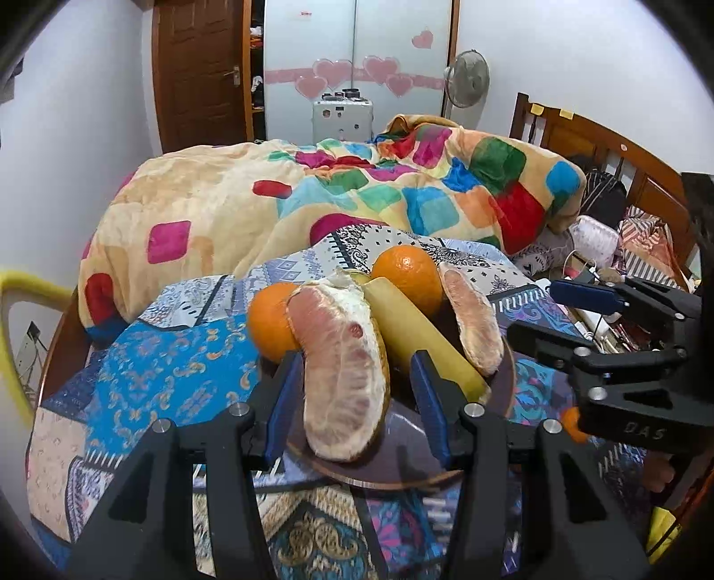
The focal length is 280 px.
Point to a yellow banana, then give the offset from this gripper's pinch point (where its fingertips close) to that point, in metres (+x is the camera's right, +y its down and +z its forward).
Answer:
(419, 339), offset (0.039, -0.003, 0.035)

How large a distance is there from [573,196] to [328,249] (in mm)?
624

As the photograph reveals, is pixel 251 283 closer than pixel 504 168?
Yes

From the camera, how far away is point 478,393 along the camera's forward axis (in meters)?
0.153

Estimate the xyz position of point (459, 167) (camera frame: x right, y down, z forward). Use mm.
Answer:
(272, -322, 652)

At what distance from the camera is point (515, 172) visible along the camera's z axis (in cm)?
53.1

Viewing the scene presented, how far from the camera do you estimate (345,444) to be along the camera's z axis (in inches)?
5.26

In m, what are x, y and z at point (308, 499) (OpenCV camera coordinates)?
(-0.031, 0.132, 0.132)

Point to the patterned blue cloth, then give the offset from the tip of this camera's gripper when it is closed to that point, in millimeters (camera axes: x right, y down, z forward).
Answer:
(169, 370), offset (-165, 38, 61)

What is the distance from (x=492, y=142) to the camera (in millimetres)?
578

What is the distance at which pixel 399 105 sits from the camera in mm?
1688

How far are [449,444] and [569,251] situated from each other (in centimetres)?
81.1

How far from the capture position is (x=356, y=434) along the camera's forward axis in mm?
134

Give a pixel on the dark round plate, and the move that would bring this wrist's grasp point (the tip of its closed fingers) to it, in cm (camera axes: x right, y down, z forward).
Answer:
[401,464], offset (2.7, 7.3, 1.1)

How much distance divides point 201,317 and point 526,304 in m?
0.402

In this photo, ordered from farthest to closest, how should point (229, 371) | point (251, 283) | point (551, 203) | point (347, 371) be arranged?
point (551, 203), point (251, 283), point (229, 371), point (347, 371)

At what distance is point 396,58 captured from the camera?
1440 millimetres

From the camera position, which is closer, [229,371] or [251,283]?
[229,371]

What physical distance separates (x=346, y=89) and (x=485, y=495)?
73.87 inches

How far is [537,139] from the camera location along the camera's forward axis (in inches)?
43.94
